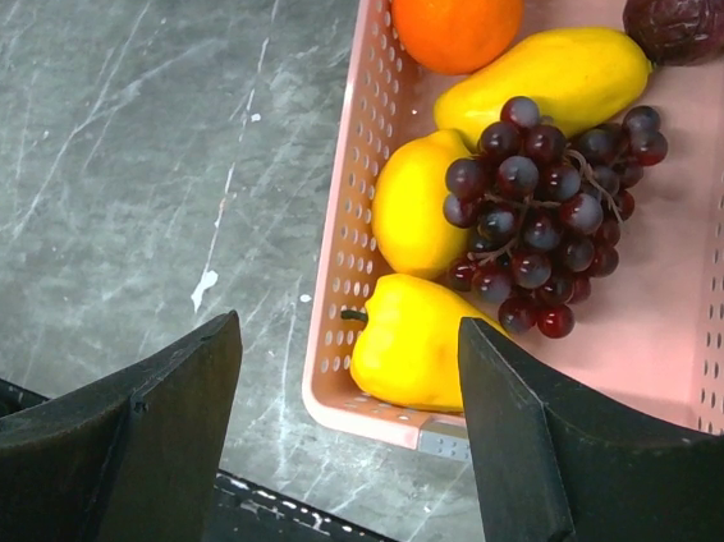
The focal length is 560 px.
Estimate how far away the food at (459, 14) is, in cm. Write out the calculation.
Actual span ≈ 7.4 cm
Edge pixels: (392, 14), (522, 14)
Apparent span = 522 − 392 = 130 px
Distance from the camera = focal length × actual span ÷ apparent span = 560 × 7.4 ÷ 130 = 31.9 cm
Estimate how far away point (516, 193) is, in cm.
27.4
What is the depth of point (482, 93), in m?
0.32
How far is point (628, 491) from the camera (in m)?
0.05
